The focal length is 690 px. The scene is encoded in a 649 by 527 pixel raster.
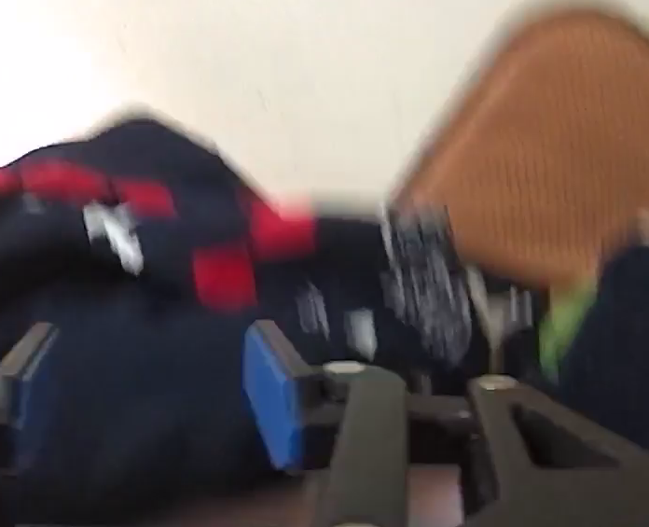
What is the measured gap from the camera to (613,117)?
432mm

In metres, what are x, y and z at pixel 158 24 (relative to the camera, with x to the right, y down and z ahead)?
(-0.109, -0.161, 0.442)

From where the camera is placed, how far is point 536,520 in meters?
0.065

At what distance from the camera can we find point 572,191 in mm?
453

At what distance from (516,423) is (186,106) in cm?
41.7

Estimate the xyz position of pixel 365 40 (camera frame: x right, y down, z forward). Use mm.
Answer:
(30, -142, 437)

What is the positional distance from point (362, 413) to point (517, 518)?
28 millimetres

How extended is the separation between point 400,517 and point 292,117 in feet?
1.369

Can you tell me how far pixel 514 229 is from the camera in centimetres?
46.7

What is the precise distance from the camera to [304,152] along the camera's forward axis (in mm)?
475

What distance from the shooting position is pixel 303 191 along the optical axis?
0.488m

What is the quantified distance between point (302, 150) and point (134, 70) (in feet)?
0.425

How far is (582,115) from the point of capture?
43.3 centimetres

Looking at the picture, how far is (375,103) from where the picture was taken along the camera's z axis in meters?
0.455

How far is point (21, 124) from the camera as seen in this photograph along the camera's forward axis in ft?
1.582

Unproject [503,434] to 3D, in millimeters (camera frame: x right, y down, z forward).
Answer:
(23, 21, 83)
